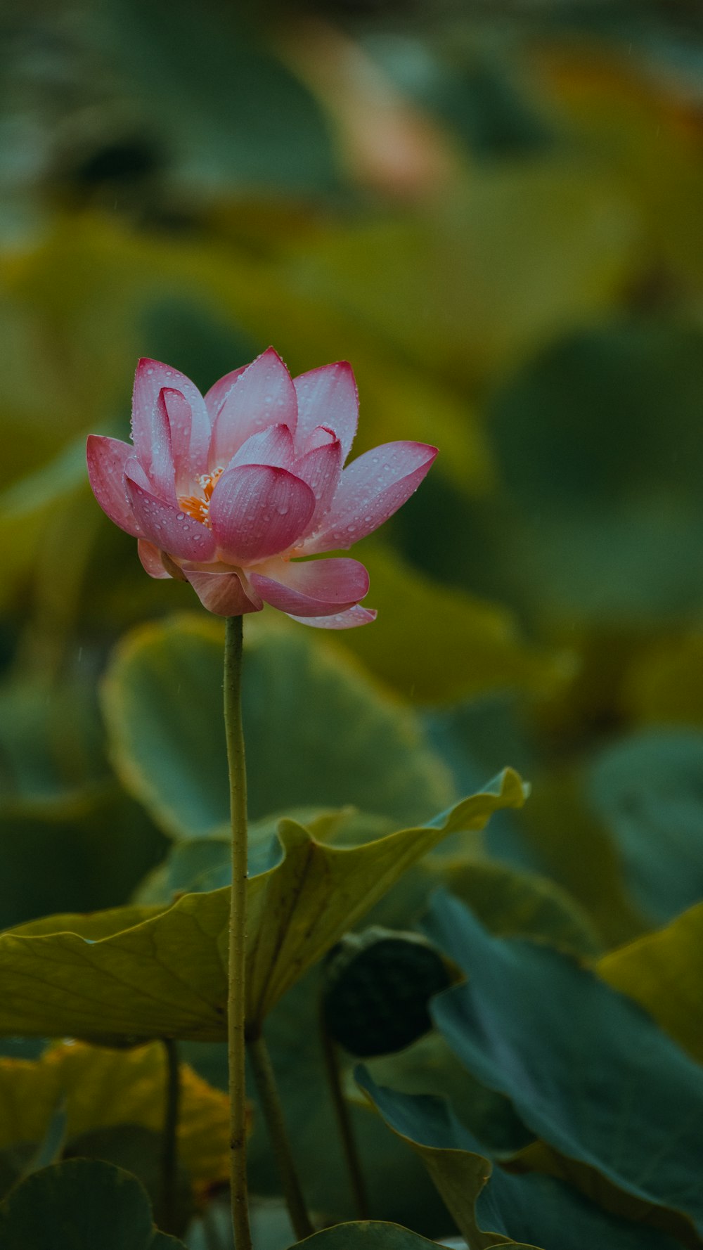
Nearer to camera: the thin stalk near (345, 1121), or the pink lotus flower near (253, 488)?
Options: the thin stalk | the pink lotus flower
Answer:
the pink lotus flower
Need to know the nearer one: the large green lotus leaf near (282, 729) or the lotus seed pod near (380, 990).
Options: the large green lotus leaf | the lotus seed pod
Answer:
the lotus seed pod
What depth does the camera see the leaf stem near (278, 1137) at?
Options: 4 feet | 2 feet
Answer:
4 feet
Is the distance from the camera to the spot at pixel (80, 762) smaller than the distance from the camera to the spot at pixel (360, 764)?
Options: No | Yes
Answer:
No
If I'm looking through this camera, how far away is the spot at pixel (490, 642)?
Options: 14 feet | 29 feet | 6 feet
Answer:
6 feet
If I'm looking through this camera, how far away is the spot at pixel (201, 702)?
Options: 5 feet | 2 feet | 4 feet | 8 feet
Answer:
5 feet
